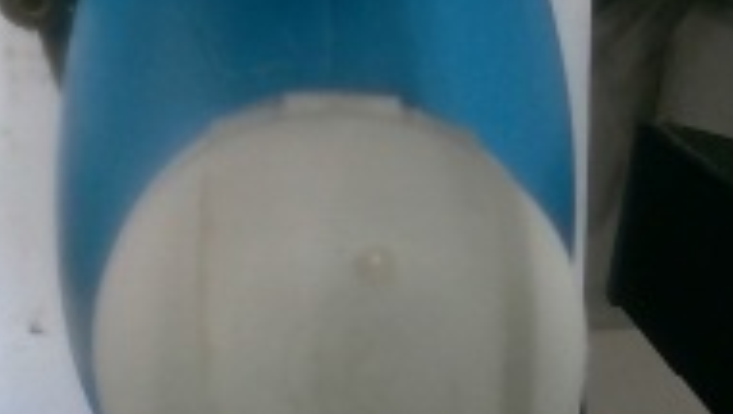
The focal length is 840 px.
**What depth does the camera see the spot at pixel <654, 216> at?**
13.2 cm

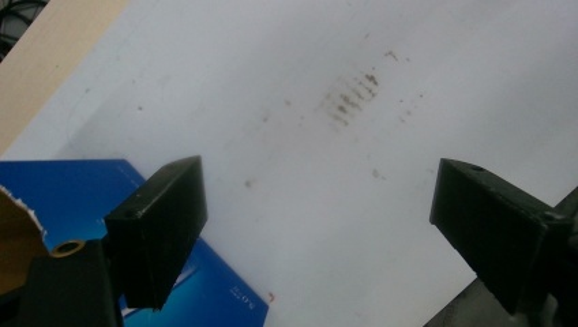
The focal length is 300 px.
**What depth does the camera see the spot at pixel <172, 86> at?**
34.1 cm

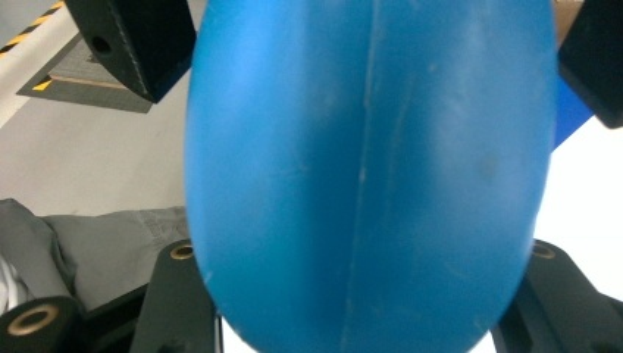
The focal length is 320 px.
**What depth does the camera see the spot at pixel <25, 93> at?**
138.4 cm

